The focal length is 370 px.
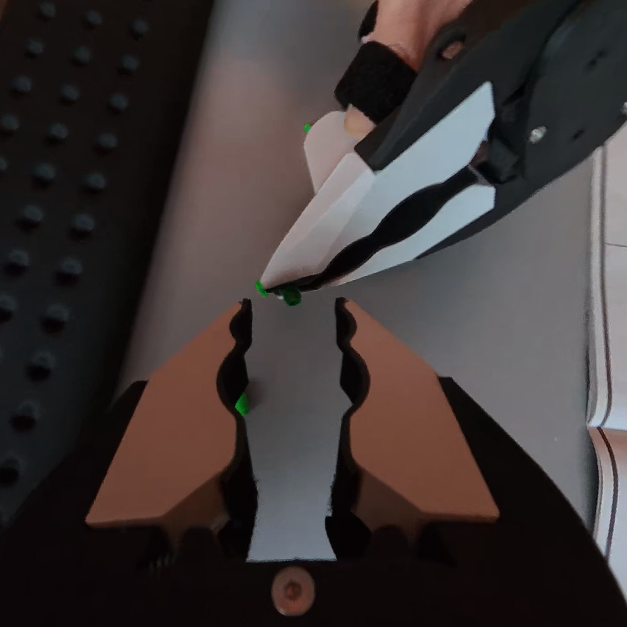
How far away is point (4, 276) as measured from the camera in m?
0.161

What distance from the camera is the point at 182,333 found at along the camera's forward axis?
183 mm

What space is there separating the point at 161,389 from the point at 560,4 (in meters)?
0.145

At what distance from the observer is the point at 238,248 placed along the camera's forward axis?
19.4 cm

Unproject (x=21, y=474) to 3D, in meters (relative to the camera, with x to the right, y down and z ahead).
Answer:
(-0.123, 0.068, 0.145)

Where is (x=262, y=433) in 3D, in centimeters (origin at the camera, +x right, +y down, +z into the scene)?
(-2.5, 6.0, 17.7)

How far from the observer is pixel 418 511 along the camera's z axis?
0.063 metres

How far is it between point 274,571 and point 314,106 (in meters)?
0.225

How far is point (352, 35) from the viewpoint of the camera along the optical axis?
22.6 centimetres

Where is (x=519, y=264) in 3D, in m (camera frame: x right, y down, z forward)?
(0.111, -0.025, 0.206)

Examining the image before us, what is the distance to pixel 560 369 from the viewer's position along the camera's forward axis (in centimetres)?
19.6

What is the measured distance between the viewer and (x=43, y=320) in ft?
0.520

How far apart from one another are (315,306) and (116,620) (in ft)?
0.513

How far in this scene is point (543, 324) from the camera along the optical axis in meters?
0.200

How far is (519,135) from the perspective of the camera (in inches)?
5.40

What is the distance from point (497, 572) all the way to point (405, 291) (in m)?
0.153

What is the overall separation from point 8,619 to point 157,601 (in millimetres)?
22
